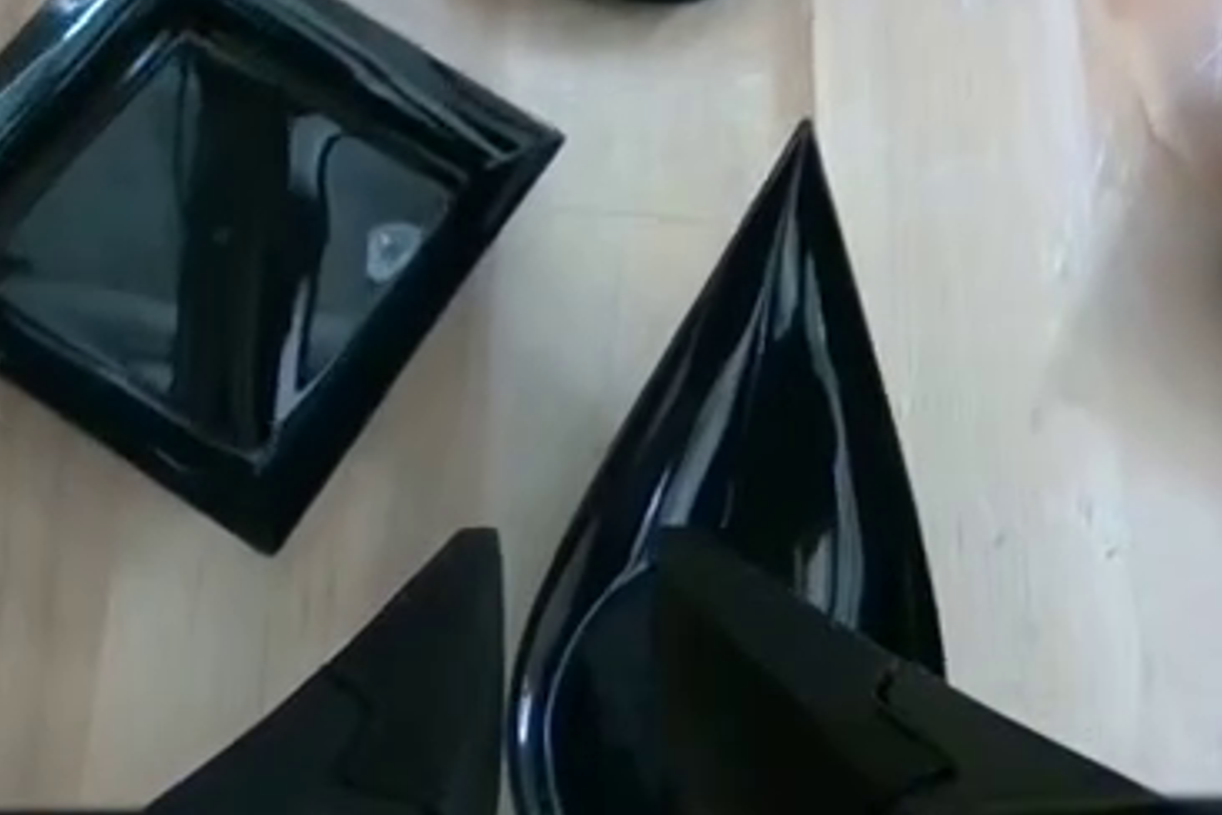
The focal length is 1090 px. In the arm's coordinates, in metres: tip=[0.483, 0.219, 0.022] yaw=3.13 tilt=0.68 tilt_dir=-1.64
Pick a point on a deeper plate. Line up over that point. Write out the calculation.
Deeper plate: at (185, 222)
Spot straight below the gripper: (580, 610)
Gap right in the image ≈ -0.049 m
Gap up in the image ≈ 0.046 m
Image right, in the arm's axes = (cos(yaw), sin(yaw)) = (cos(3.13), sin(3.13)) = (-1.000, 0.012)
Image up, in the arm's axes = (-sin(yaw), cos(yaw)) = (-0.012, -1.000)
Move = gap right × image right + gap up × image up = -0.049 × (-1.000, 0.012) + 0.046 × (-0.012, -1.000) = (0.048, -0.047) m
New position = tip + move = (0.483, 0.219) + (0.048, -0.047) = (0.531, 0.172) m
Length of the move = √(0.048² + (-0.047)²) = 0.067 m
Already lined up (within 0.02 m)? 0.067 ≥ 0.02, so no
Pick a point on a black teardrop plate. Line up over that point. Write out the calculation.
Black teardrop plate: at (756, 452)
Spot straight below the gripper: (580, 610)
Gap right in the image ≈ 0.019 m
Gap up in the image ≈ 0.017 m
Image right, in the arm's axes = (cos(yaw), sin(yaw)) = (cos(3.13), sin(3.13)) = (-1.000, 0.012)
Image up, in the arm's axes = (-sin(yaw), cos(yaw)) = (-0.012, -1.000)
Move = gap right × image right + gap up × image up = 0.019 × (-1.000, 0.012) + 0.017 × (-0.012, -1.000) = (-0.019, -0.017) m
New position = tip + move = (0.483, 0.219) + (-0.019, -0.017) = (0.464, 0.202) m
Length of the move = √((-0.019)² + (-0.017)²) = 0.025 m
Already lined up (within 0.02 m)? 0.025 ≥ 0.02, so no
